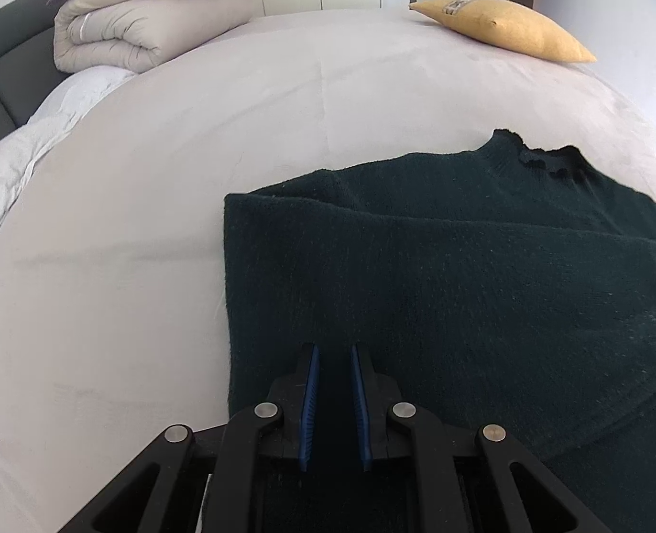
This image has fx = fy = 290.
> Find the depth of point column 146, row 118. (in cm)
The camera is separated from point column 146, row 118 by 33.6 cm.
> Could you work out the distance between point column 165, row 365 and point column 163, row 92 (cm)?
The estimated distance from point column 163, row 92 to point column 165, row 365 is 49.8 cm.
> distance from point column 199, row 411 to point column 504, row 399 (cm)?
The distance separating point column 199, row 411 and point column 504, row 399 is roughly 13.8 cm.
> quick check: point column 199, row 411 or point column 246, row 215 closer to cam?
Of point column 199, row 411 and point column 246, row 215, the one in front from the camera's view is point column 199, row 411.
> Compute the depth of point column 504, row 399 in camera coordinates. (in cm)
In camera coordinates, point column 504, row 399 has a depth of 10.2 cm.
> How far away from the viewer does point column 426, row 46 sit (cm)?
The estimated depth of point column 426, row 46 from the camera is 42.7 cm.
